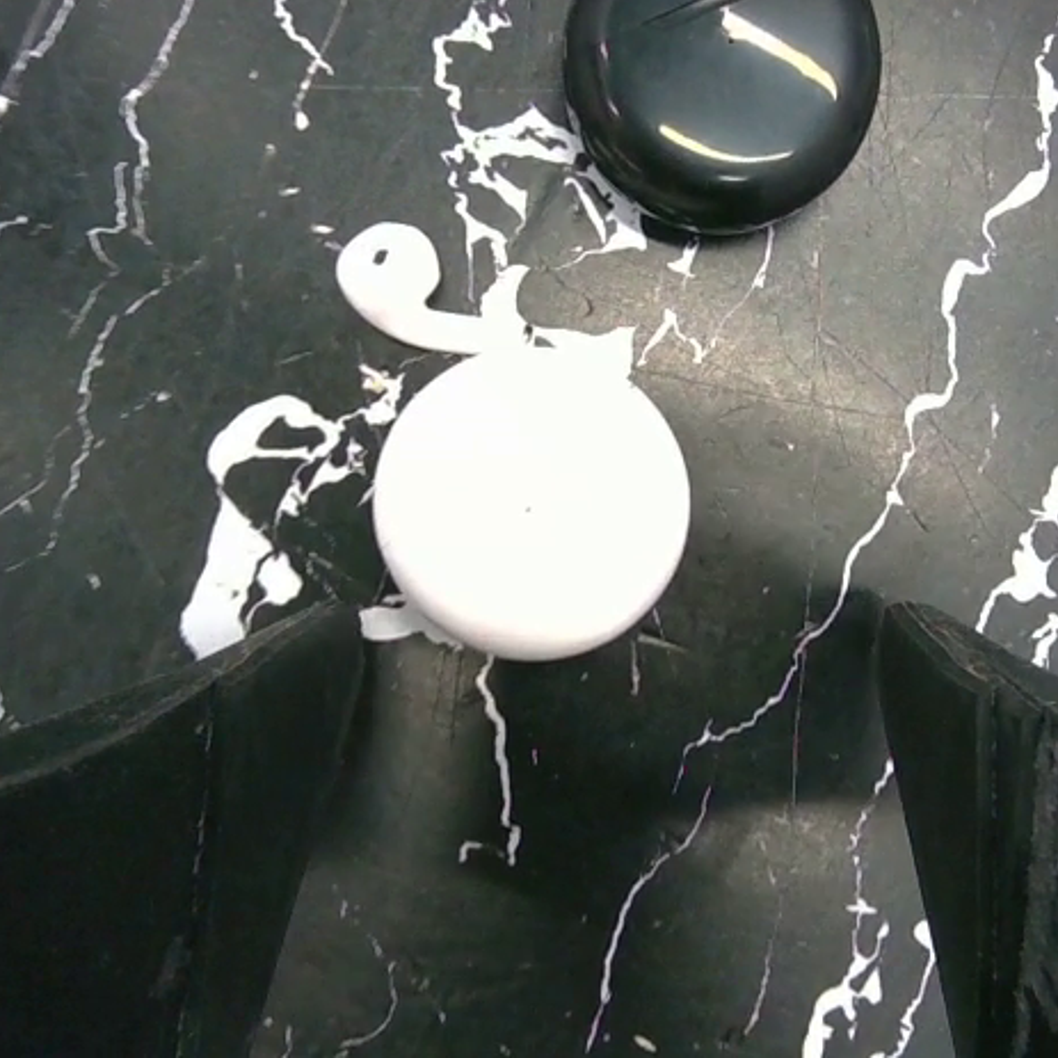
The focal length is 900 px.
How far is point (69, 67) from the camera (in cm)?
14.4
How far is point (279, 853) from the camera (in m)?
0.11
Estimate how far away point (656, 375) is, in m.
0.15
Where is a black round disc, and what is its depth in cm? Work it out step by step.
Position in the image: (718, 76)
Edges: (567, 98), (876, 98)
Size in the image = 876 − 567 = 309 px
Actual size ≈ 4.7 cm
Depth = focal length × actual size / size in the image = 900 × 4.7 / 309 = 13.7 cm
